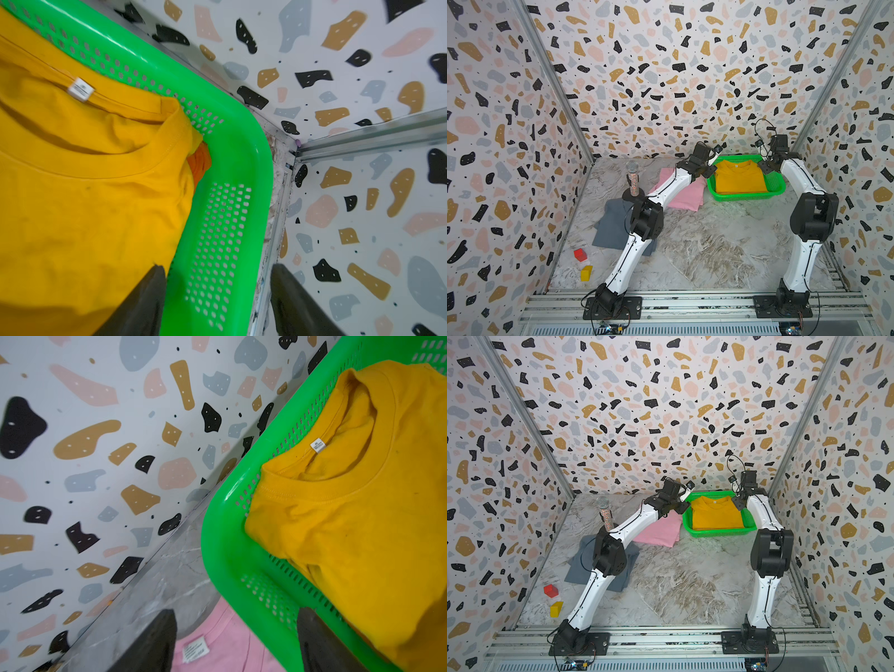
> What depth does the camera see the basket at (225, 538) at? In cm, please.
Measured from the camera, the basket at (225, 538) is 19.3 cm away.
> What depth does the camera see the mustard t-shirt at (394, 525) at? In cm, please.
Measured from the camera, the mustard t-shirt at (394, 525) is 17.0 cm away.
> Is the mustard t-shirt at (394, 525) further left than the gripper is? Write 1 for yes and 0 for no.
0
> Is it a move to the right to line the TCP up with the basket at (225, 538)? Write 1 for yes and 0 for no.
0
